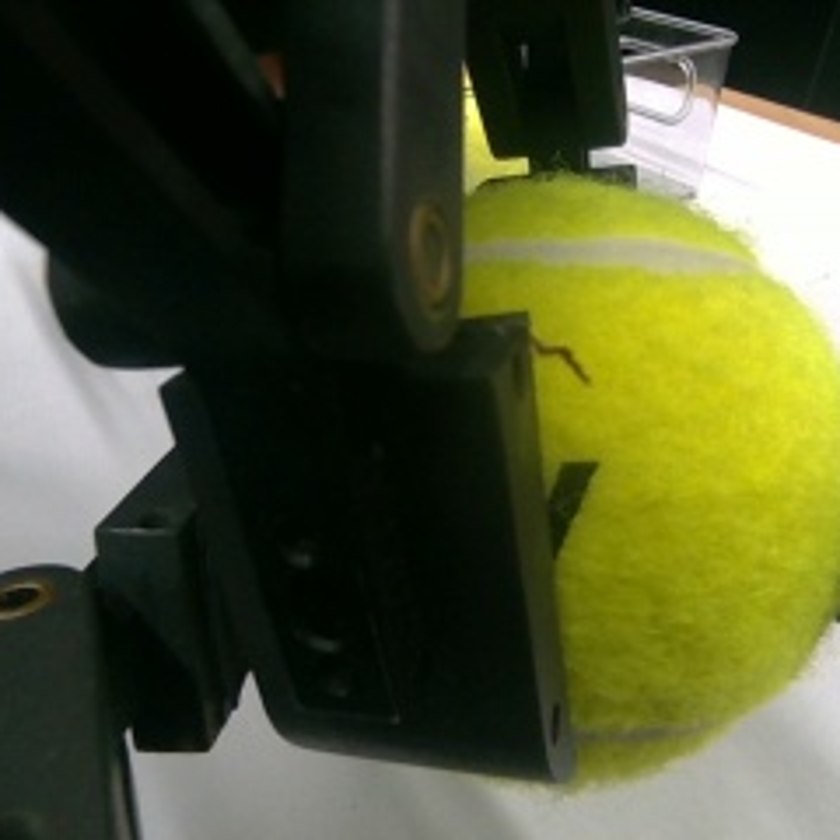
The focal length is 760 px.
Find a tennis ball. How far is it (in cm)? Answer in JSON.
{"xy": [694, 393], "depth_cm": 5.5}
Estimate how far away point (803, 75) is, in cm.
123.8
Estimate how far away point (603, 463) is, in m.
0.053
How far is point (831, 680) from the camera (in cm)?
16.4
